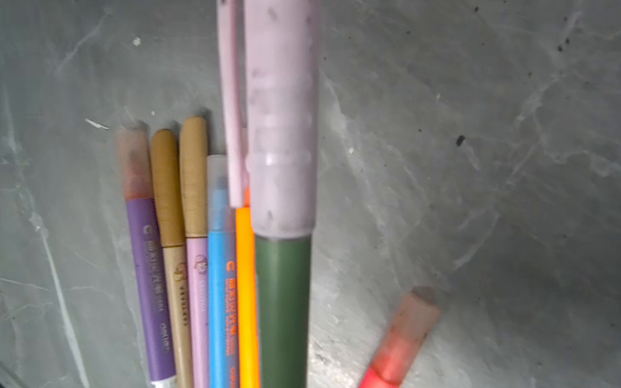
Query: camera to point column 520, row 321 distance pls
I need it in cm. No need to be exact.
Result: around 16 cm
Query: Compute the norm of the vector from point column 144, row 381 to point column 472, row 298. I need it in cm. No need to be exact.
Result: around 18 cm
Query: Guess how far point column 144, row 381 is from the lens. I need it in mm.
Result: around 202 mm
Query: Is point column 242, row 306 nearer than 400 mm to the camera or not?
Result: yes
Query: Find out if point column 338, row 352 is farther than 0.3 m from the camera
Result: no
